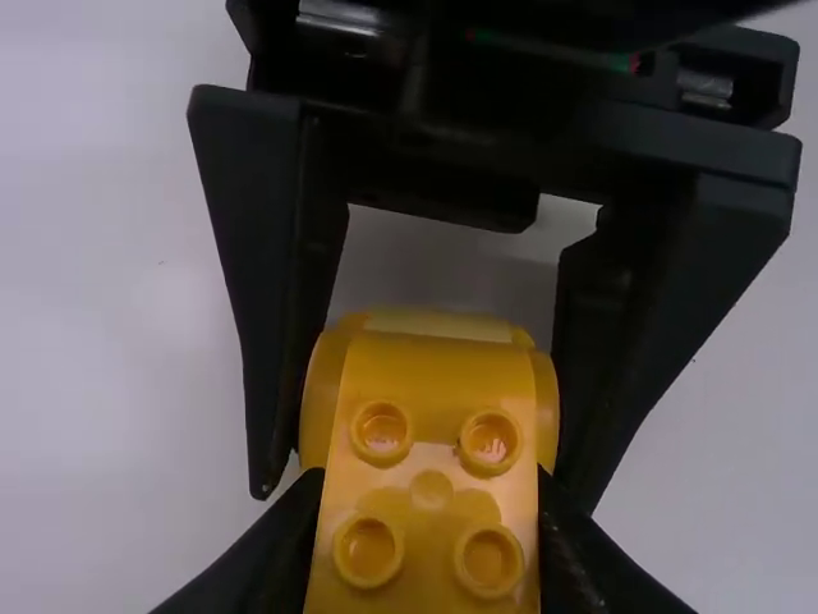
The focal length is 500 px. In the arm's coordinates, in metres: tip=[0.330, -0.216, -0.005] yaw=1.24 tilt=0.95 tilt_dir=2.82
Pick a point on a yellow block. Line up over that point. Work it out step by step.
Yellow block: at (431, 422)
Where the gripper would land: (422, 493)
Gap right in the image ≈ 0.002 m
Gap up in the image ≈ 0.008 m
Image right, in the arm's axes = (cos(yaw), sin(yaw)) = (cos(1.24), sin(1.24)) = (0.325, 0.946)
Image up, in the arm's axes = (-sin(yaw), cos(yaw)) = (-0.946, 0.325)
Move = gap right × image right + gap up × image up = 0.002 × (0.325, 0.946) + 0.008 × (-0.946, 0.325) = (-0.007, 0.004) m
New position = tip + move = (0.330, -0.216) + (-0.007, 0.004) = (0.323, -0.212) m
Distance to move = √((-0.007)² + 0.004²) = 0.008 m
Lined up before the move (within 0.02 m)? 0.008 < 0.02, so yes
